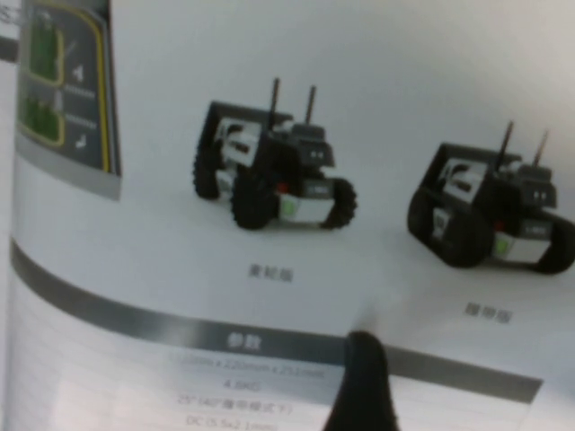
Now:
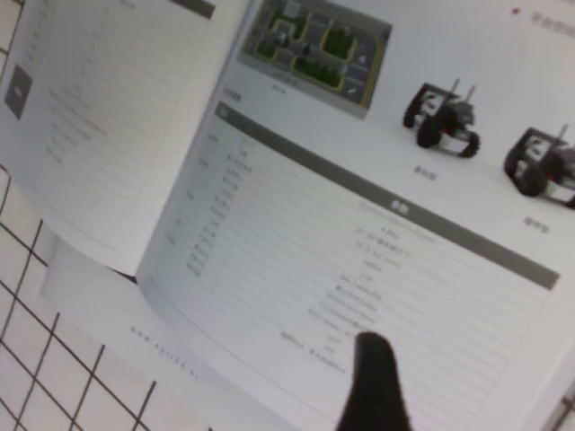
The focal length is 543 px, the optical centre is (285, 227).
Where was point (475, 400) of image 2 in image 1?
out of view
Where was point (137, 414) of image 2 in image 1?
out of view
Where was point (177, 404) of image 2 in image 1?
out of view
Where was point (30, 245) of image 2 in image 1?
out of view
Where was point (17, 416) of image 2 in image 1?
out of view
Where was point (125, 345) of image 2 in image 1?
out of view
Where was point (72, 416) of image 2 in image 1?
out of view
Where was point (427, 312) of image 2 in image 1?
out of view
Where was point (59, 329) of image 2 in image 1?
out of view
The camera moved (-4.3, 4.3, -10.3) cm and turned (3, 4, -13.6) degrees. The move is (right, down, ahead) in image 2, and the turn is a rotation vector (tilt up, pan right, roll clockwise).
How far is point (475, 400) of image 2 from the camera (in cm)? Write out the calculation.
In image 1: out of view, so can't triangulate
Depth ≈ 23.7 cm
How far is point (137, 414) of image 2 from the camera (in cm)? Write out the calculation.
In image 1: out of view, so can't triangulate
Depth ≈ 34.8 cm
